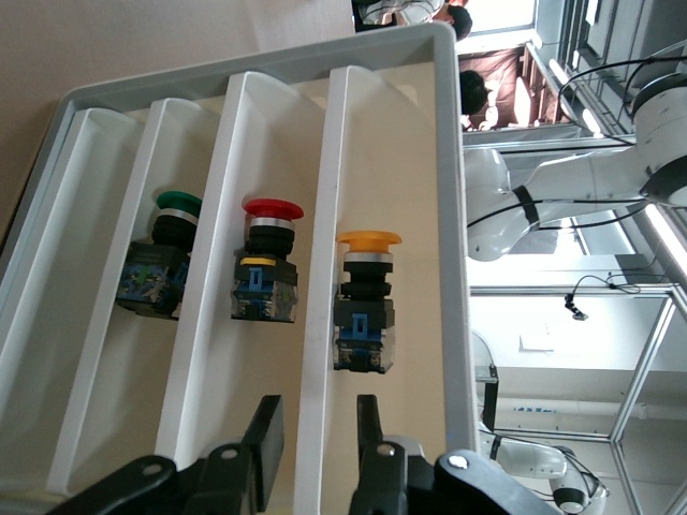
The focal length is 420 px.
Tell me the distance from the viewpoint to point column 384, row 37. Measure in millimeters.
240 millimeters
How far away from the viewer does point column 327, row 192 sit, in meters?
0.214 meters
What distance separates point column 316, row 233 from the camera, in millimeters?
207 millimeters
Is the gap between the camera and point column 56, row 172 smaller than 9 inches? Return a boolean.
False
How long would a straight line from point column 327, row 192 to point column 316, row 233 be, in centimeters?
2.3 centimeters
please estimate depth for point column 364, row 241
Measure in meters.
0.230 meters
